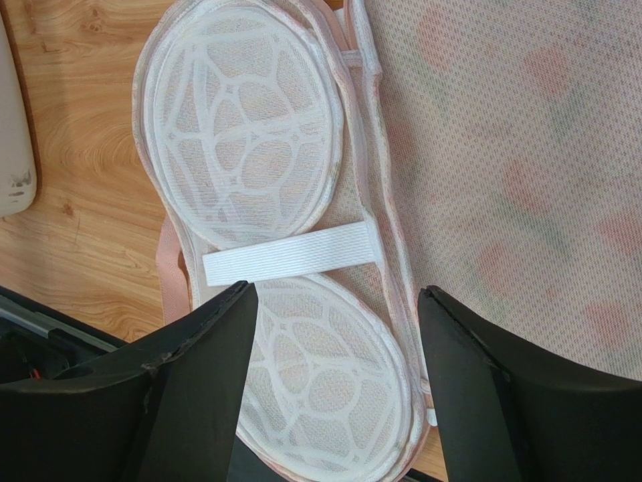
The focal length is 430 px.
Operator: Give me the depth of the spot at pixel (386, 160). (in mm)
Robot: It's roughly 215 millimeters from the lens.
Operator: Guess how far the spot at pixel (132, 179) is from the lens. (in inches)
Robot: 13.9 inches from the camera.
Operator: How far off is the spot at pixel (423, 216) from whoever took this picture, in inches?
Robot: I'd estimate 9.1 inches.
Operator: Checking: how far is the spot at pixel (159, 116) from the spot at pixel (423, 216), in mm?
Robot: My estimate is 186 millimeters.
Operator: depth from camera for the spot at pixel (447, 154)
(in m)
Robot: 0.218 meters from the camera.
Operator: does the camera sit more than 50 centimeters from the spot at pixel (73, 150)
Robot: No.
